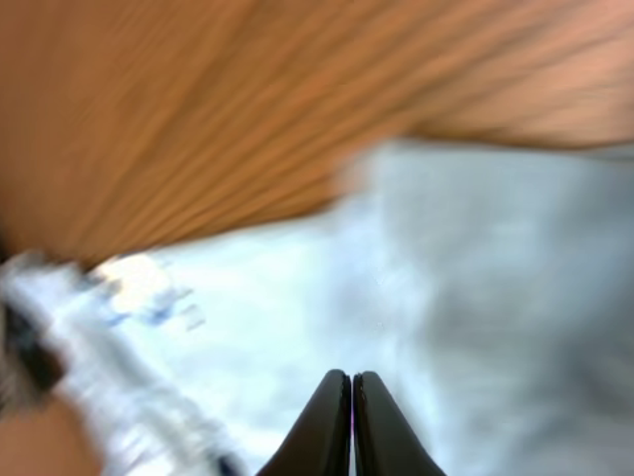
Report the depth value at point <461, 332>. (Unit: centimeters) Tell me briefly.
Seen from the camera, point <461, 332> lies at a depth of 14.3 cm.
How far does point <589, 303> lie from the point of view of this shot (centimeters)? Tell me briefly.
Point <589, 303> lies at roughly 11.3 cm from the camera.
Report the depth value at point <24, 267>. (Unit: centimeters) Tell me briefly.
From the viewpoint of this photo, point <24, 267> is 40.8 cm away.
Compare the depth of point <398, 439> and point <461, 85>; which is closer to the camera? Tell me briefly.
Measured from the camera, the closer of point <398, 439> and point <461, 85> is point <398, 439>.
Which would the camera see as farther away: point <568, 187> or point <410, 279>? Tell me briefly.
Between point <568, 187> and point <410, 279>, the more distant from the lens is point <410, 279>.
